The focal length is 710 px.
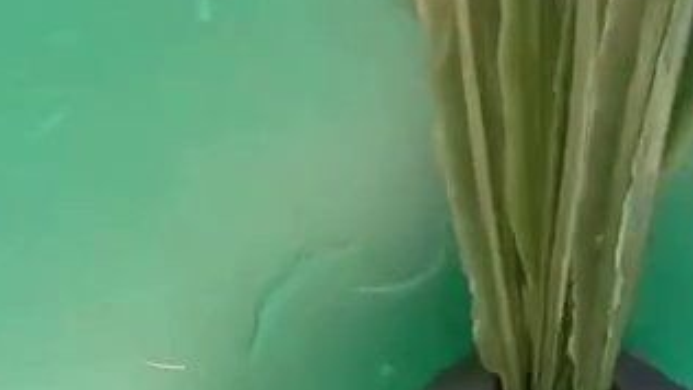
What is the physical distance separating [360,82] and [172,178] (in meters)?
0.03

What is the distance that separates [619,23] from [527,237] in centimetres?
2.7

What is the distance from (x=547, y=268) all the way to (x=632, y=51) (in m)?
0.03

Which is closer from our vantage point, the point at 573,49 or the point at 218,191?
the point at 573,49

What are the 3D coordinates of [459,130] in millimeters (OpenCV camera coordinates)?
(14, -8, 87)

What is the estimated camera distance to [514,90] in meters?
0.08

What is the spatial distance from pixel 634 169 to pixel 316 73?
0.145 ft

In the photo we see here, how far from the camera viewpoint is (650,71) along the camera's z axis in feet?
0.26

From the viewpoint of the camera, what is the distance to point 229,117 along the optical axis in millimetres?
103

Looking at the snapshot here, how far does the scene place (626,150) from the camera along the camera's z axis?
0.08 m

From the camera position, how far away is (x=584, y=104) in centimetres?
8.0

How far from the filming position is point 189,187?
0.10m

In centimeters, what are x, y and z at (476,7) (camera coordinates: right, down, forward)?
(1.6, -2.2, 8.5)

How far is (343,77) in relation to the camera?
9.9cm

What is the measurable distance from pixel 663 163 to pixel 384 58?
0.04 metres

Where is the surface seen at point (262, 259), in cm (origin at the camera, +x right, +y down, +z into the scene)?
(-1.2, 0.9, 10.3)

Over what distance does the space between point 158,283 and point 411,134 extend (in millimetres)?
43

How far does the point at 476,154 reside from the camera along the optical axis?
8.5 centimetres

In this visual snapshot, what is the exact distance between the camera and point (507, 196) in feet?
0.28
